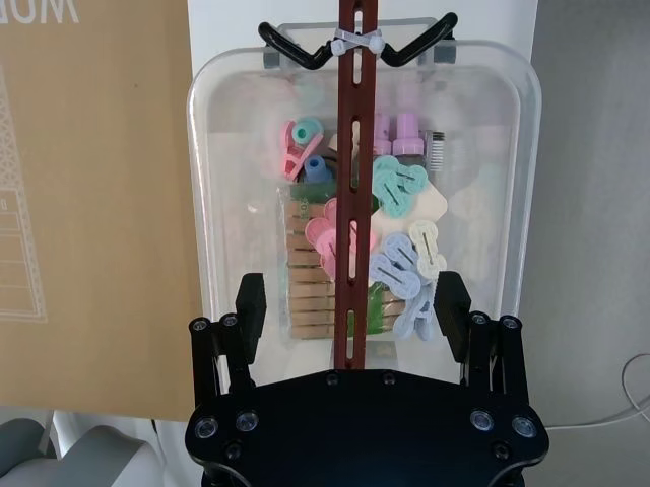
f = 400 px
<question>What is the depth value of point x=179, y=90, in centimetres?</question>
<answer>about 41.3 centimetres</answer>
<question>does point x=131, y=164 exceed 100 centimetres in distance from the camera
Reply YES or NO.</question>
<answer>NO</answer>
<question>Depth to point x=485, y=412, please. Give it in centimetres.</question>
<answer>about 11.2 centimetres</answer>
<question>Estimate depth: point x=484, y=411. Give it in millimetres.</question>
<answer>about 112 millimetres</answer>
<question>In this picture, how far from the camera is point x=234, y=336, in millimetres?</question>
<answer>about 150 millimetres</answer>
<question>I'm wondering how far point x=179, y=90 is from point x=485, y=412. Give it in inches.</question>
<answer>about 16.3 inches</answer>
